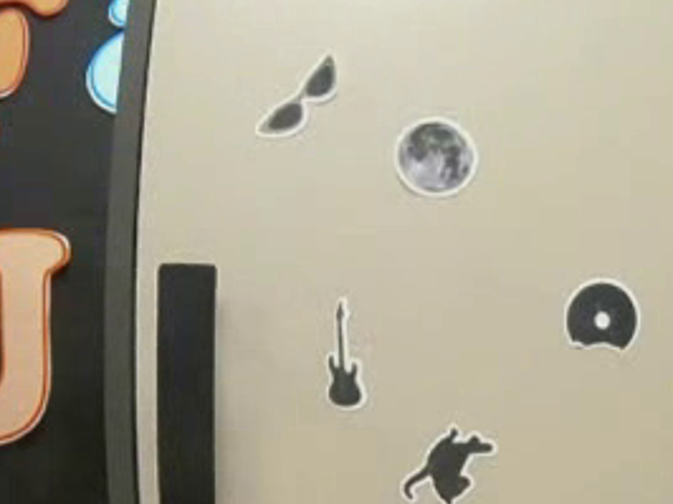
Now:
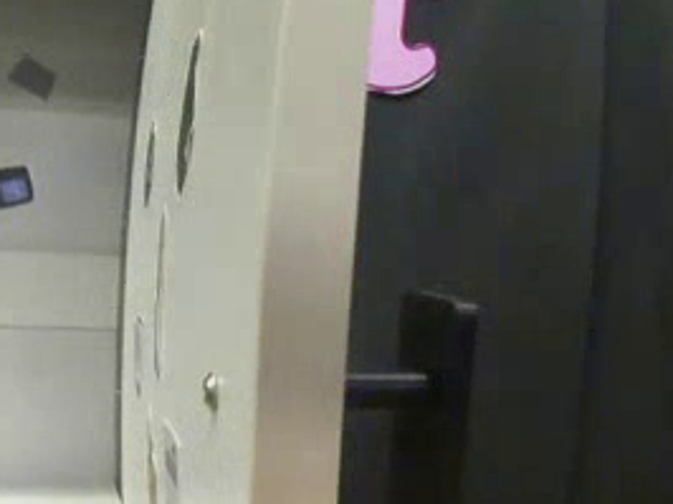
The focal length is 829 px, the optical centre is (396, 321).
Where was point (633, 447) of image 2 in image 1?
out of view
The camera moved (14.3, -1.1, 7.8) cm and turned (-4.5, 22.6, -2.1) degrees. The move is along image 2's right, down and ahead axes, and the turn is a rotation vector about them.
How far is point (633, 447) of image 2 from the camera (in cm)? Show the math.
In image 1: out of view, so can't triangulate
Estimated depth ~ 121.6 cm
